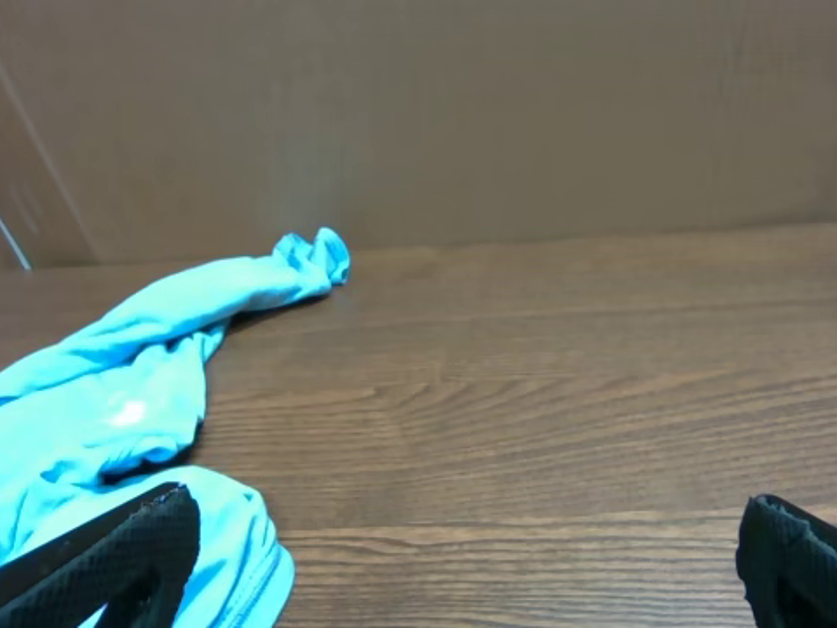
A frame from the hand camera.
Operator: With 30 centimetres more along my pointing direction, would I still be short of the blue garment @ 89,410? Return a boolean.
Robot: False
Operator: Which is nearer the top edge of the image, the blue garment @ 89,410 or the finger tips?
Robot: The blue garment @ 89,410 is nearer the top of the image than the finger tips.
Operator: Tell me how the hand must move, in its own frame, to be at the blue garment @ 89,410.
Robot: The gripper should go 25.3 centimetres to the left, 14.8 centimetres down and 23.4 centimetres forward.
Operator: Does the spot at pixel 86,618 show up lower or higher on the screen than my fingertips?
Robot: In the shot, the spot at pixel 86,618 appears lower than the fingertips.
